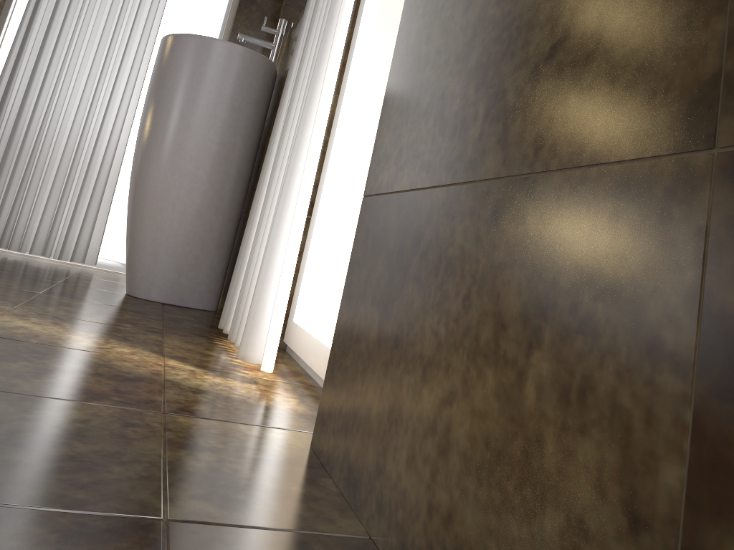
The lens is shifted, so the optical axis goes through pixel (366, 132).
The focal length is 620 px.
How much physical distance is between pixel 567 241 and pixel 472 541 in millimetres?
232

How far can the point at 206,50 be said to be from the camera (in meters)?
2.11

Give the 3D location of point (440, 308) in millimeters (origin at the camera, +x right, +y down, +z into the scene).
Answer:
(71, 170, 600)

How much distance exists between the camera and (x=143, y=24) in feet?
9.41

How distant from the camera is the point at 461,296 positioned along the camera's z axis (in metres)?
0.57

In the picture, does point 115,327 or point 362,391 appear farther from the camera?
point 115,327

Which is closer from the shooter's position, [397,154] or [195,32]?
[397,154]

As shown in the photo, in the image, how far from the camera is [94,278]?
2352mm

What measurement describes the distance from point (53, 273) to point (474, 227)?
6.98ft

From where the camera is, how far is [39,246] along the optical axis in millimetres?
2565

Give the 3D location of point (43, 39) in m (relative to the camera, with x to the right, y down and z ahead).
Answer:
(-1.41, -0.41, 2.69)

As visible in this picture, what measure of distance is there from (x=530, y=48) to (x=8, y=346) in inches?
39.5

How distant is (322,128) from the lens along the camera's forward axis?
1277 millimetres

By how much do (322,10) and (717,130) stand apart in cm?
124

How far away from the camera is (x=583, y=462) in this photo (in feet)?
1.22

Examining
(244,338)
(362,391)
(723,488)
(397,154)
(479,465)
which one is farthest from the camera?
(244,338)

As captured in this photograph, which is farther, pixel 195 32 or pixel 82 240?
pixel 195 32

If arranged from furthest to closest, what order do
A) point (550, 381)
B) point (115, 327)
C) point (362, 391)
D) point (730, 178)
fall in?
point (115, 327) → point (362, 391) → point (550, 381) → point (730, 178)

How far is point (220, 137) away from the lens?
2.09 metres

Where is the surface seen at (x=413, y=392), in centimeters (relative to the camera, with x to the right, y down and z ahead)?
(5, 25, 61)

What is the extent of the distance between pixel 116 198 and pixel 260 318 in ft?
13.9

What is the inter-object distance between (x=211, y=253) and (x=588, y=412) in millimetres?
1860

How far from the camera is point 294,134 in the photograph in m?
1.41
